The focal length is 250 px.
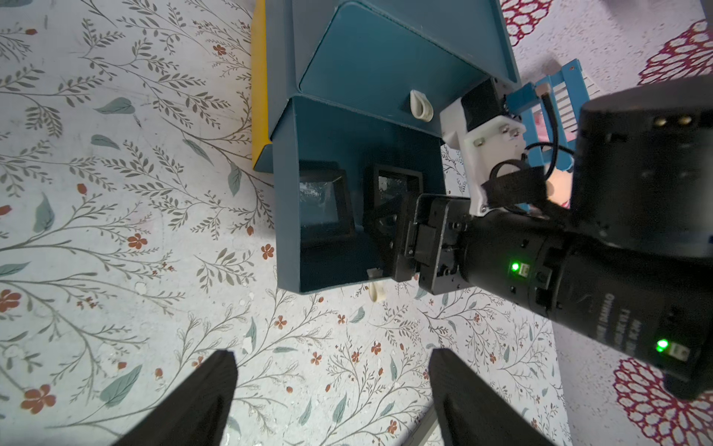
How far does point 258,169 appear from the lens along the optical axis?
0.986 feet

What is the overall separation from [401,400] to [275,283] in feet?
0.772

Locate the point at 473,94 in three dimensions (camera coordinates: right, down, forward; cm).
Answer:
(11.0, -9.6, 20.2)

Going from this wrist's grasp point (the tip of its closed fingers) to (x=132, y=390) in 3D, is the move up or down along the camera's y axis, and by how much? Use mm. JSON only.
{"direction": "down", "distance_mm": 89}

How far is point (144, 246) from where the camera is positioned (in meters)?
0.242

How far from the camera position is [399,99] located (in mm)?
203

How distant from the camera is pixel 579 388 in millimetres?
563

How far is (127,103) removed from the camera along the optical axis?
260 mm

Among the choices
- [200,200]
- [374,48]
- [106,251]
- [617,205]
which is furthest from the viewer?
[200,200]

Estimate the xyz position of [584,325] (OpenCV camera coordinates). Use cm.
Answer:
(13.8, 5.5, 13.9)

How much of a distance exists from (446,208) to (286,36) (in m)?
0.180

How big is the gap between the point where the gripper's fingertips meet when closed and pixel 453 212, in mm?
141

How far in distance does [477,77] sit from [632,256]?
14.4 centimetres

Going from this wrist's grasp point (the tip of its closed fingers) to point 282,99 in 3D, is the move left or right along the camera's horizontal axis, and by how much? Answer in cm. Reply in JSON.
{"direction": "left", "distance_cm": 4.6}

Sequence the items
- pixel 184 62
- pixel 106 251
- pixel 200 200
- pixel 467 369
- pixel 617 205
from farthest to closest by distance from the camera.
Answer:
pixel 184 62, pixel 200 200, pixel 106 251, pixel 617 205, pixel 467 369

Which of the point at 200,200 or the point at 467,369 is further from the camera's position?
the point at 200,200

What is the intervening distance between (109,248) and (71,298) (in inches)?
1.77

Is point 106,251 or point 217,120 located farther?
point 217,120

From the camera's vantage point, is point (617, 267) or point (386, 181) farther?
point (386, 181)

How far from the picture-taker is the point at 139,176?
0.252 meters

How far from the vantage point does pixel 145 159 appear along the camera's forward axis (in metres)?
0.257

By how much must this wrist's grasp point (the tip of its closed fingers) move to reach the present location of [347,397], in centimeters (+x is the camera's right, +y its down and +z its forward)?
(1.0, 15.5, 21.2)

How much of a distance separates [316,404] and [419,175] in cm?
27.6

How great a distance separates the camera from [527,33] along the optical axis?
41.7 cm

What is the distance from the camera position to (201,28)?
31.8cm

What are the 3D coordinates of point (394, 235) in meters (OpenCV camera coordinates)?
(0.051, 0.013, 0.228)

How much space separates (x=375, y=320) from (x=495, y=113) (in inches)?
10.68
